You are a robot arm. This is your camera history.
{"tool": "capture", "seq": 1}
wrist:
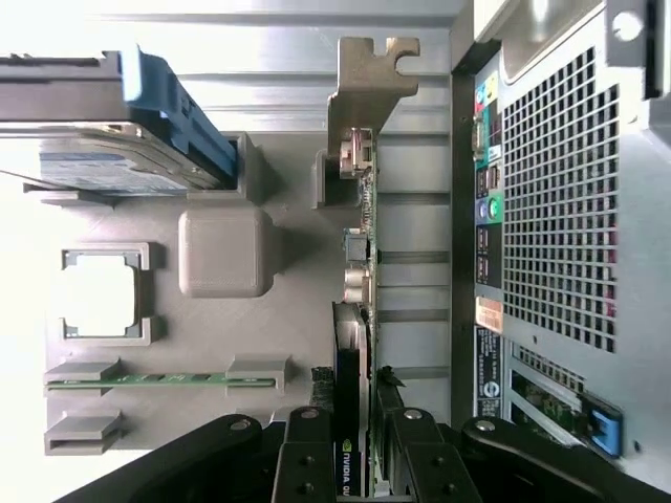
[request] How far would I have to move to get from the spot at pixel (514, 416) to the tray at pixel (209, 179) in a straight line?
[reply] 22.5 cm
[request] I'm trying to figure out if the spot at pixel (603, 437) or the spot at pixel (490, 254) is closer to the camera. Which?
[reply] the spot at pixel (603, 437)
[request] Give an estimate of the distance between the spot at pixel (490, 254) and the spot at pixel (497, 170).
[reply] 4.8 cm
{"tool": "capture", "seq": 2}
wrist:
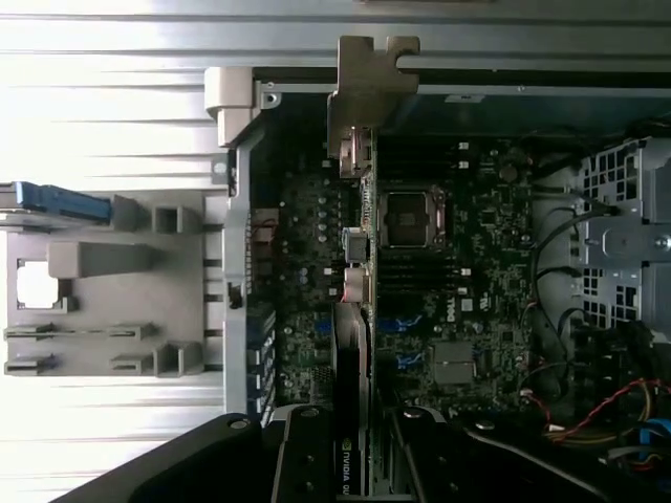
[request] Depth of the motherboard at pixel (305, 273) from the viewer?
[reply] 44.3 cm
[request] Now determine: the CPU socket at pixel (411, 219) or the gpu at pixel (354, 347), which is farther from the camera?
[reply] the CPU socket
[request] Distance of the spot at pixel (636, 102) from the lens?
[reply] 33.6 cm
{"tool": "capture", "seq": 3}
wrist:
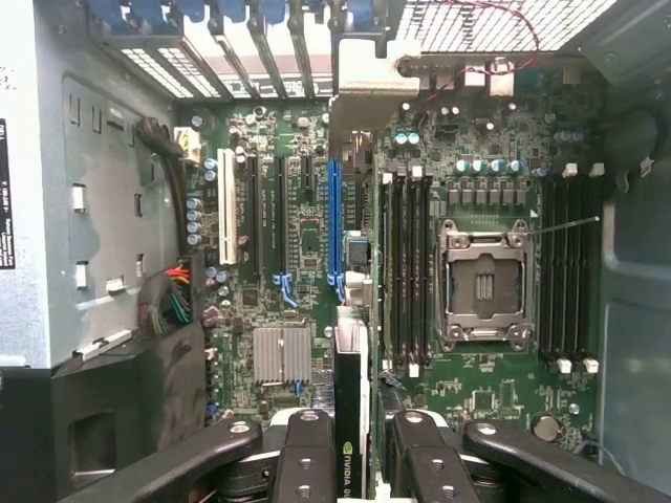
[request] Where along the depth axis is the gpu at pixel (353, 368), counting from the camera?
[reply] 13.0 cm
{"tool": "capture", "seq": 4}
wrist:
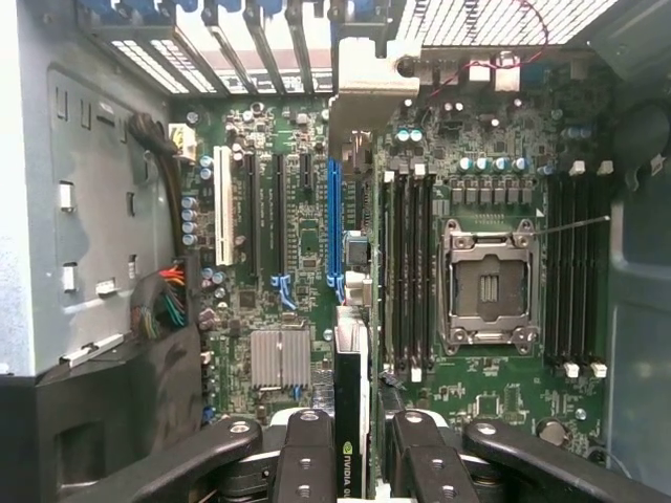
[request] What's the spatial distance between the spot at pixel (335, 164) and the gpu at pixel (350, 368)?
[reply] 19.9 cm
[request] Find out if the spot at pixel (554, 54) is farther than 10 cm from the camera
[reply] yes
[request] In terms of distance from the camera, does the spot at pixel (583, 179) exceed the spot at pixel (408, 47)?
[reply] yes
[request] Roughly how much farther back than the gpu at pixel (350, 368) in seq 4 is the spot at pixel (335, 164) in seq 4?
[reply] 17.1 cm
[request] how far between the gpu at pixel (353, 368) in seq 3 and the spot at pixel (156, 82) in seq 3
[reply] 23.9 cm
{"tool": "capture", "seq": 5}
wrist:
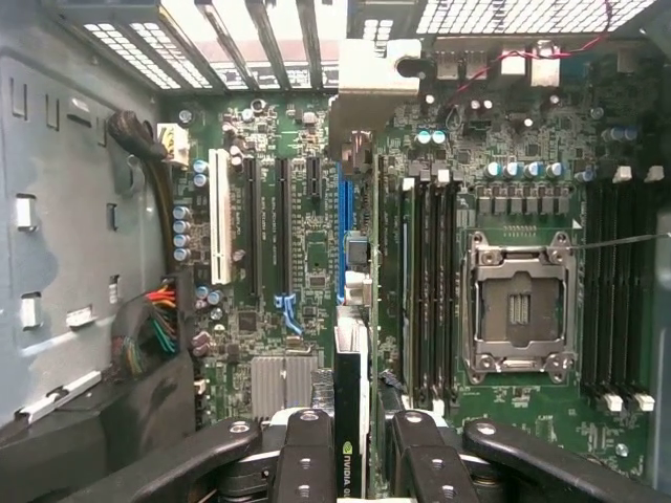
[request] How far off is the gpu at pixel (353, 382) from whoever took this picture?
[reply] 12.9 cm
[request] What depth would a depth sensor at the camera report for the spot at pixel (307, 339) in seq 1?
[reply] 27.5 cm
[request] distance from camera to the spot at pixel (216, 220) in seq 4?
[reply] 30.0 cm
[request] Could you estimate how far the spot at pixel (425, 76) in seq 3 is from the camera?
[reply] 29.7 cm
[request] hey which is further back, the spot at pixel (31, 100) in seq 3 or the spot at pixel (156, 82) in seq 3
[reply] the spot at pixel (156, 82) in seq 3
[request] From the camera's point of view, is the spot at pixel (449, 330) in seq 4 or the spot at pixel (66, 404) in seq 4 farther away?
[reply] the spot at pixel (449, 330) in seq 4
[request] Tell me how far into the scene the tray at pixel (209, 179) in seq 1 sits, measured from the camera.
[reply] 21.0 cm
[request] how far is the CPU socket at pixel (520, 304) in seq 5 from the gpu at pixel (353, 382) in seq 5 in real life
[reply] 18.7 cm
